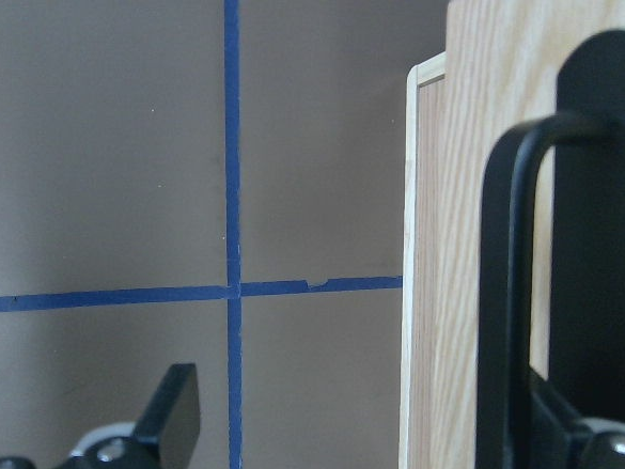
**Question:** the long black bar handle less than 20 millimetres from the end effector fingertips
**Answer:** no

